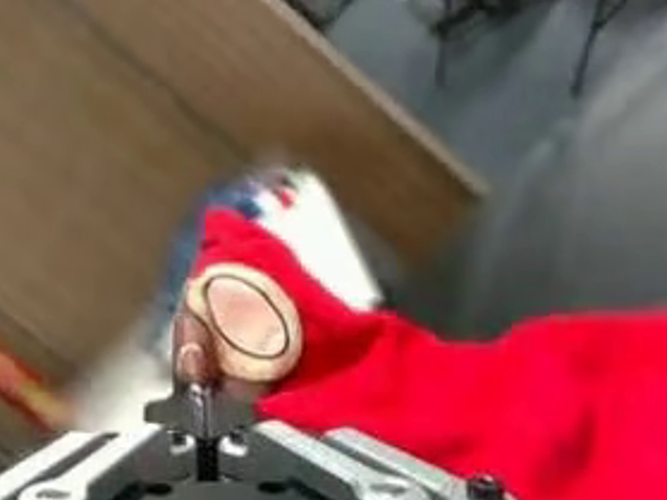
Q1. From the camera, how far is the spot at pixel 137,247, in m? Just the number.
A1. 1.374

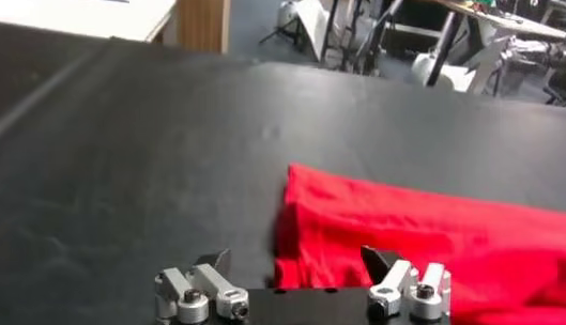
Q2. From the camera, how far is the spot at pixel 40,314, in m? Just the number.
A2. 0.183

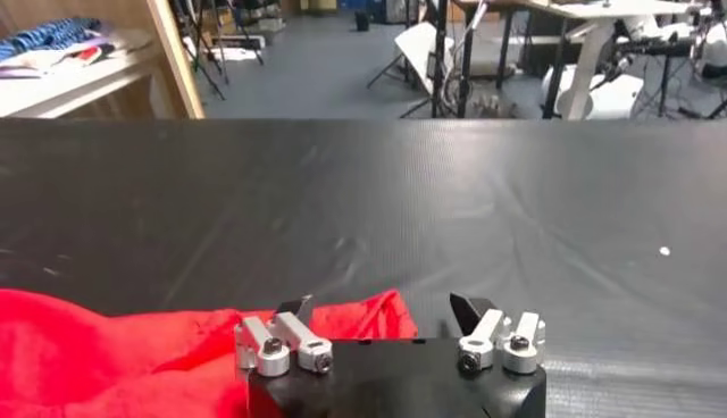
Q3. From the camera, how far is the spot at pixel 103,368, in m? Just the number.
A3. 0.191

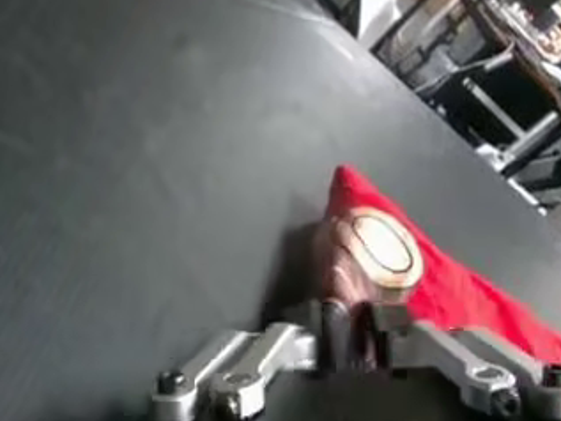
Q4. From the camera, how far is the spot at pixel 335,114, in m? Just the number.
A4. 0.411

